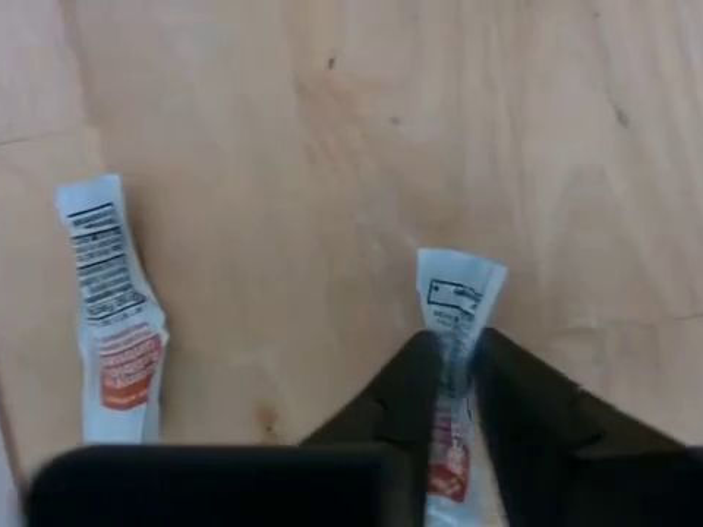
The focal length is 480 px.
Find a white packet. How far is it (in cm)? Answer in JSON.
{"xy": [122, 335], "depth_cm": 11.1}
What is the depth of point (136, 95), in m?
0.105
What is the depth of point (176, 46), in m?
0.103
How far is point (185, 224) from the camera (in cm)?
10.8
